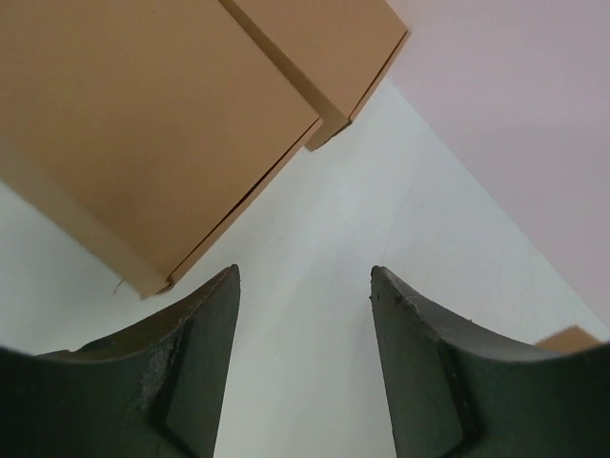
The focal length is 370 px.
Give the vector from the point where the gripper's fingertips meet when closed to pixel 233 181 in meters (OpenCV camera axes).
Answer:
(-0.048, -0.051, 0.098)

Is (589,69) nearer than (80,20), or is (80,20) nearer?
(80,20)

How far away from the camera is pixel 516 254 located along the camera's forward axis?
1.780ft

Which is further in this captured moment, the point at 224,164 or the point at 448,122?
the point at 448,122

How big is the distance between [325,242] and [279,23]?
7.70 inches

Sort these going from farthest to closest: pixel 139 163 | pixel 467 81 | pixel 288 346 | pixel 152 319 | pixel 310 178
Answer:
pixel 467 81 → pixel 310 178 → pixel 288 346 → pixel 139 163 → pixel 152 319

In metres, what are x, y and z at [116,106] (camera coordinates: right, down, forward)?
(-0.113, -0.074, 0.218)

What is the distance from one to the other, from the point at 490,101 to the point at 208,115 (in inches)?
13.97

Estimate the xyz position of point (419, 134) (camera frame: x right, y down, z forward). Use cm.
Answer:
(14.6, -12.8, 48.7)

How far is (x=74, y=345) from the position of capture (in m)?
0.226

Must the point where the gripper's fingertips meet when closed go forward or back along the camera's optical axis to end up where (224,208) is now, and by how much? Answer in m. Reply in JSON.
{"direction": "forward", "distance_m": 0.090}

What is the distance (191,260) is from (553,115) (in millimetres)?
434

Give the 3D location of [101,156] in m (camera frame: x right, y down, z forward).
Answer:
(-0.116, -0.042, 0.206)

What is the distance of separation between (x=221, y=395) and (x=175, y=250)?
11.5cm

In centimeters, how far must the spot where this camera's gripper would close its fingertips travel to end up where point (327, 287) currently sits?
19.8

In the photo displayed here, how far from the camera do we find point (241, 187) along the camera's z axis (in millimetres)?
250

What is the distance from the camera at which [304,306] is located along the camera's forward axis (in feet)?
1.064

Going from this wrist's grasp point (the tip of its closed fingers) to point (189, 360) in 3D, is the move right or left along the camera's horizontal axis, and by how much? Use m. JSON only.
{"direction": "left", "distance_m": 0.027}

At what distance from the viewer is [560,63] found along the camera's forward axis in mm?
384

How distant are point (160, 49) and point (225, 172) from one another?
0.091m

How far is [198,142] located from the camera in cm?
24.1

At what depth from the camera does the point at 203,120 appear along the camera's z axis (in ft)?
0.812

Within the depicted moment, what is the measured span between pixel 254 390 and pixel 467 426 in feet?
0.793

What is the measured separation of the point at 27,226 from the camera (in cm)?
22.9

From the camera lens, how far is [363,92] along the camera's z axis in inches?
13.78

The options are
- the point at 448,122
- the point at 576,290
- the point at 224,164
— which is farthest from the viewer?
the point at 576,290

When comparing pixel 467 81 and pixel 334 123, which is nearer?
pixel 334 123
